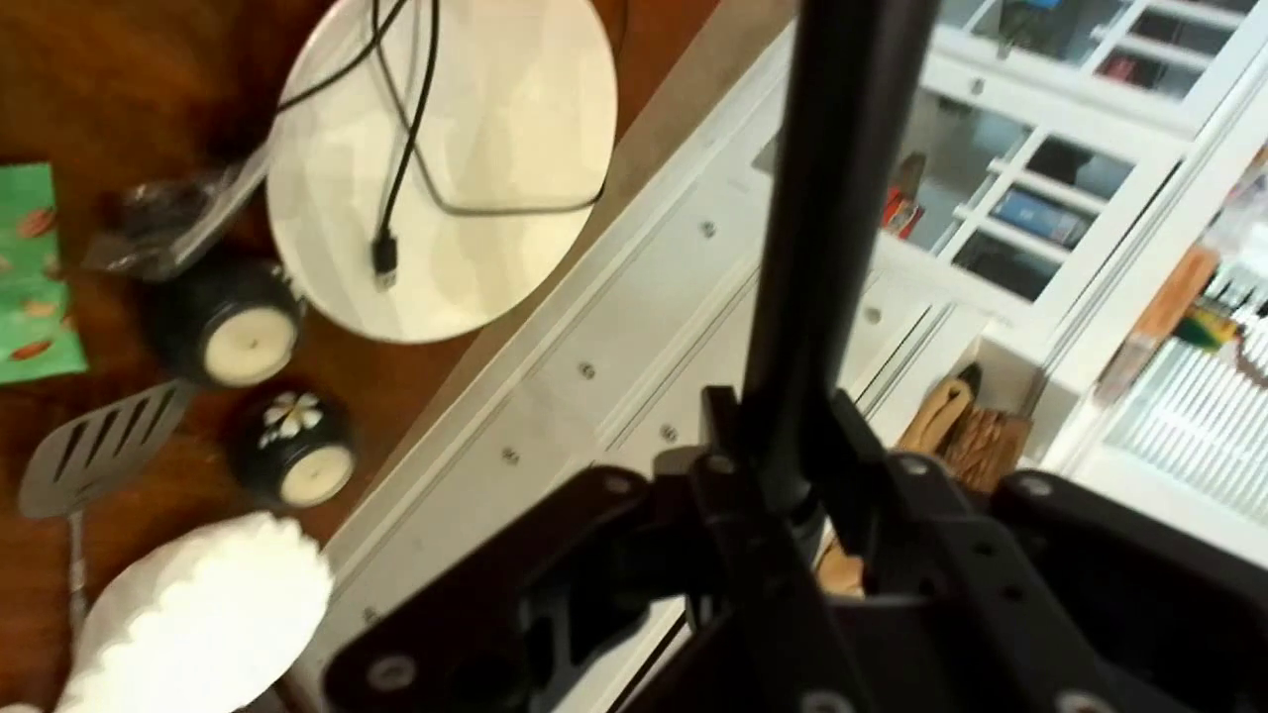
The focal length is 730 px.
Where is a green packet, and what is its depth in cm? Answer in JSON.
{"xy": [42, 353], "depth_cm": 30.6}
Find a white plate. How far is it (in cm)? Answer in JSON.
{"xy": [517, 135], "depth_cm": 44.3}
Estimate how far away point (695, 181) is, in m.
1.891
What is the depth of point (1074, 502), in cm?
11.5
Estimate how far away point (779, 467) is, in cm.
14.7
